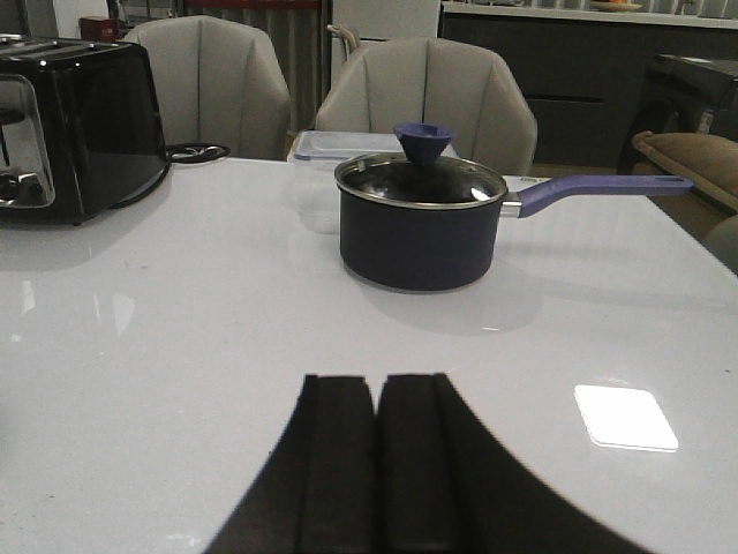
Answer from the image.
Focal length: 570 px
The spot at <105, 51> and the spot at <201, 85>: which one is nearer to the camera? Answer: The spot at <105, 51>
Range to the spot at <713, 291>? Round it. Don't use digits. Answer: Fifty-nine centimetres
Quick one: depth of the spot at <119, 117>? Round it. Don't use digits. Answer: Sixty-nine centimetres
